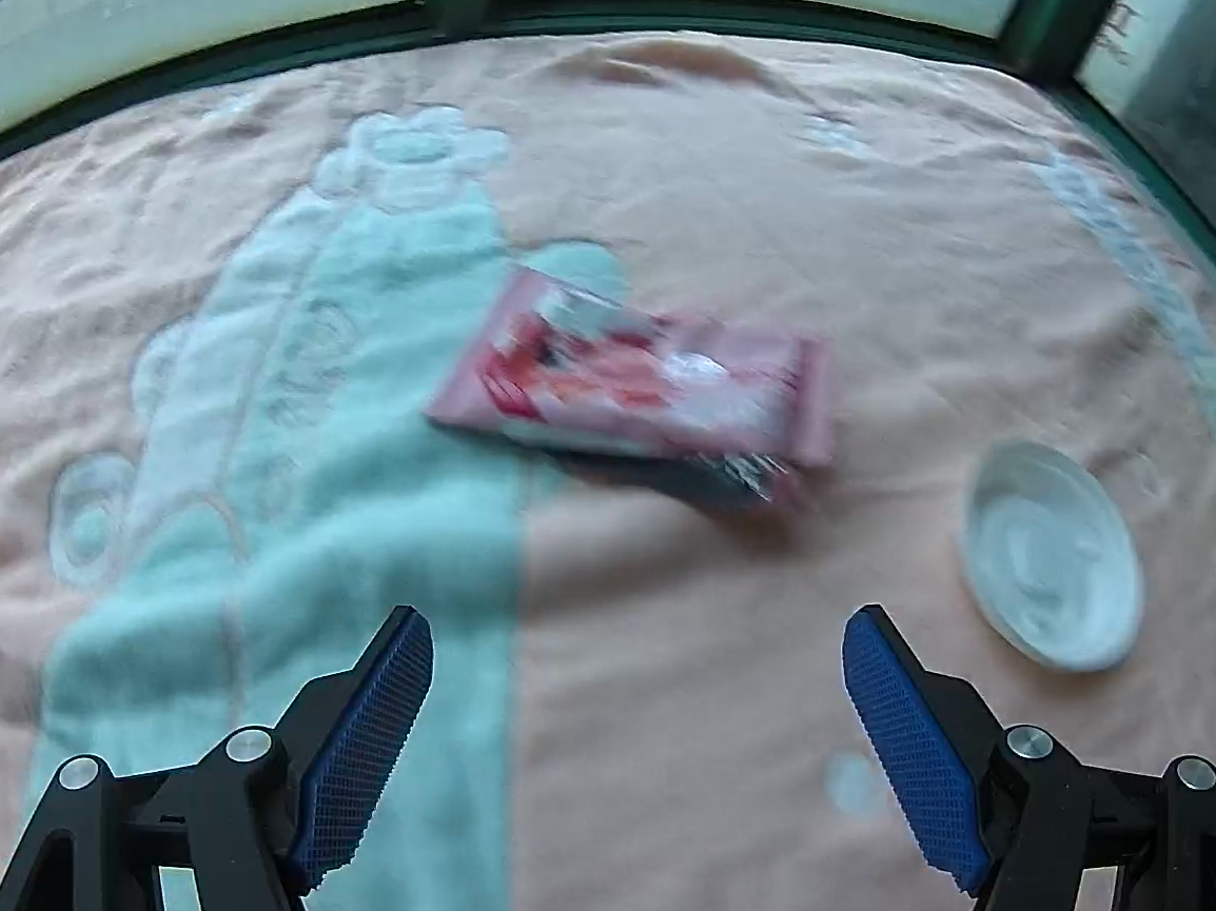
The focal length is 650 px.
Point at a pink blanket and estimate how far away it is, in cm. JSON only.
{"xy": [741, 204], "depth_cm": 30.4}
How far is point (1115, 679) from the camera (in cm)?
19.9
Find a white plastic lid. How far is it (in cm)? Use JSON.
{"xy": [1052, 557], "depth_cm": 22.3}
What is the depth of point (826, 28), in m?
0.47
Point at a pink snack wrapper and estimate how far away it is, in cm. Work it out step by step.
Position in the image: (635, 378)
Edge pixels: (475, 343), (833, 433)
Size in pixels = √((833 - 475)² + (433 - 343)²) = 369 px
Real size ≈ 13.0 cm
Distance = focal length × real size / size in pixels = 650 × 13.0 / 369 = 22.9 cm
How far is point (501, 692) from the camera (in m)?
0.17
